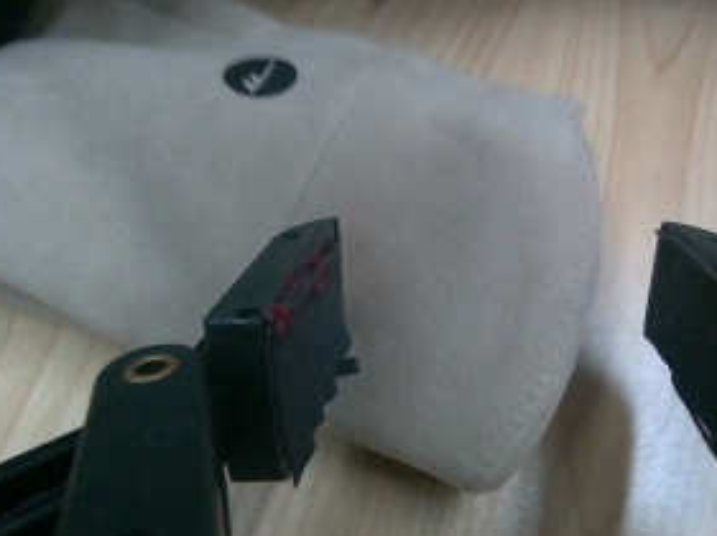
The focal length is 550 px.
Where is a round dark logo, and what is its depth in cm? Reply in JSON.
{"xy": [261, 77], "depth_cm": 14.0}
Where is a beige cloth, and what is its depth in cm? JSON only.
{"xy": [110, 177], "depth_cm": 11.6}
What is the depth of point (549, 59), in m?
0.162
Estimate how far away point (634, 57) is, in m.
0.164
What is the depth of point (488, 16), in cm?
17.1
